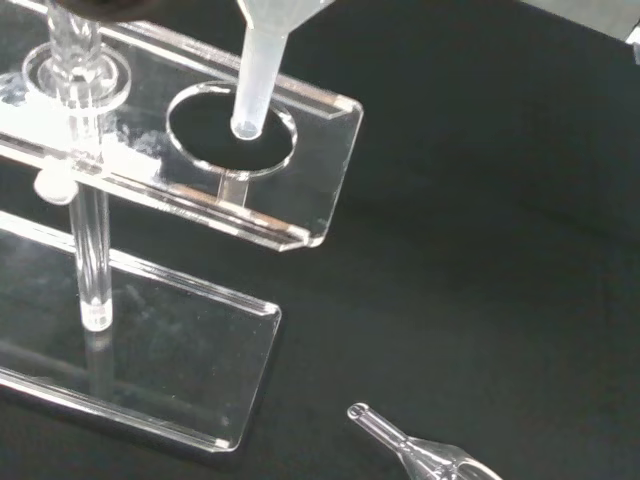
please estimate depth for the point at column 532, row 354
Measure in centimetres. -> Around 42.6 centimetres.
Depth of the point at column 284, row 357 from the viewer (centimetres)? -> 37.6 centimetres, roughly.
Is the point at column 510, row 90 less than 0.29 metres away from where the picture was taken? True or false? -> False
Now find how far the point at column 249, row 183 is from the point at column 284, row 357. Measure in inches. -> ~7.7 inches
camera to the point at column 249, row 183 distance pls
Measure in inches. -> Maybe 8.0 inches.
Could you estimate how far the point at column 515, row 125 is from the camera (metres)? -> Somewhere near 0.578 metres.
